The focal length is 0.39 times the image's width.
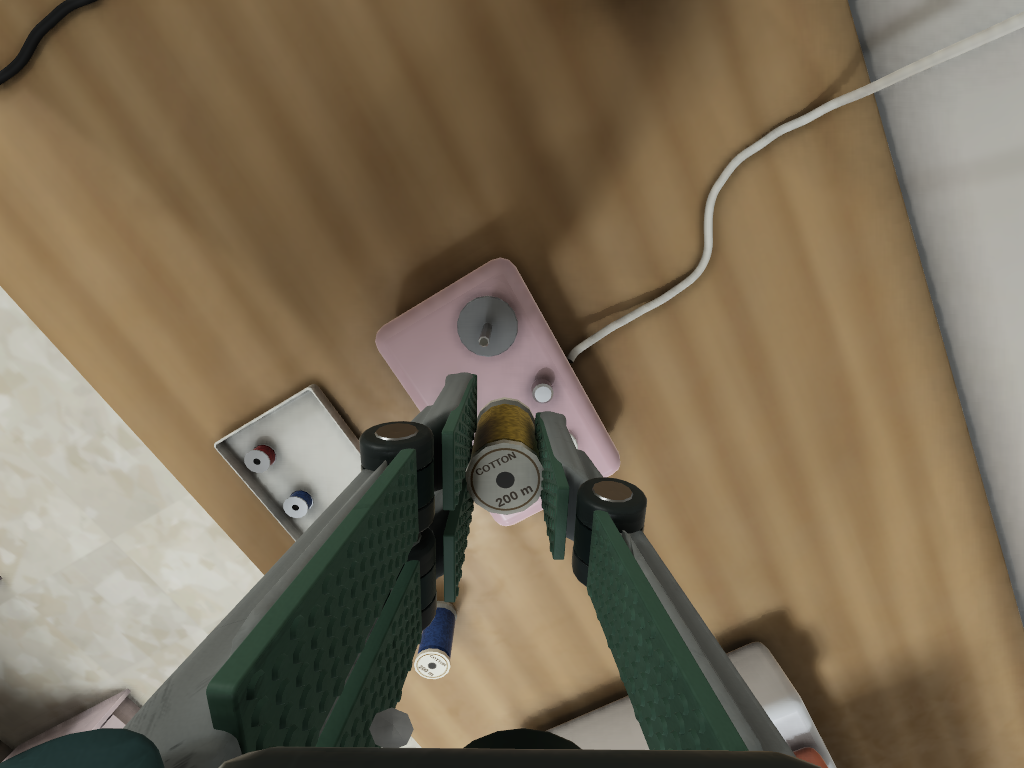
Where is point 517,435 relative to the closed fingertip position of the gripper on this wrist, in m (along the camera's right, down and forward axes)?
(0.005, -0.010, -0.003)

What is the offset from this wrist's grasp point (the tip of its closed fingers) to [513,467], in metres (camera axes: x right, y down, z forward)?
(0.003, 0.001, -0.012)

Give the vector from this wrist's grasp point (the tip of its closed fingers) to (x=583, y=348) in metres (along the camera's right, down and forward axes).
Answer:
(0.056, -0.057, 0.140)

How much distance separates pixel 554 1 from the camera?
27.4 centimetres

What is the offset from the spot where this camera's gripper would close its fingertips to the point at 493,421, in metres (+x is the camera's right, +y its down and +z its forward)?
(-0.005, -0.015, 0.012)

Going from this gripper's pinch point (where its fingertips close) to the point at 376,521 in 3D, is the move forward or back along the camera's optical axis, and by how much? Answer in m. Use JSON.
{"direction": "back", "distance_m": 0.089}

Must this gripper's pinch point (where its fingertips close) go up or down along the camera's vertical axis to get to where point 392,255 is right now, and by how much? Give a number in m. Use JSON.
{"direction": "up", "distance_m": 0.127}

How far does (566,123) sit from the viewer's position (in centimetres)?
29.4

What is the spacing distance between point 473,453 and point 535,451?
0.082 ft

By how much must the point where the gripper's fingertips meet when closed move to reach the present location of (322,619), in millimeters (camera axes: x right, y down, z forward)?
(-27, 6, -107)

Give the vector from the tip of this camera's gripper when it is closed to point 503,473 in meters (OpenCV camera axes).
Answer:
(-0.001, 0.003, -0.011)

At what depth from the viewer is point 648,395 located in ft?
1.156

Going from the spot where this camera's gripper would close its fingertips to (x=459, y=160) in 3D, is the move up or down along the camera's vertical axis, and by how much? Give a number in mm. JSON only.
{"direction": "up", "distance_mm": 189}

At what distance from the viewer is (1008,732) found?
0.473 metres

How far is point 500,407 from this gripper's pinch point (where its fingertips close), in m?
0.034

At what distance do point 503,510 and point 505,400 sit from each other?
0.194ft

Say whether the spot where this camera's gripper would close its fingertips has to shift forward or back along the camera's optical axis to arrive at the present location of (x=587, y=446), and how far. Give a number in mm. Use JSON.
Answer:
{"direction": "forward", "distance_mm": 131}

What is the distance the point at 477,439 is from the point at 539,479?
0.033m

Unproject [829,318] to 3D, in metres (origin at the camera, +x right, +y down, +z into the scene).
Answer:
(0.252, -0.052, 0.336)

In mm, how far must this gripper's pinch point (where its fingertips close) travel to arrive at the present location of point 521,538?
245
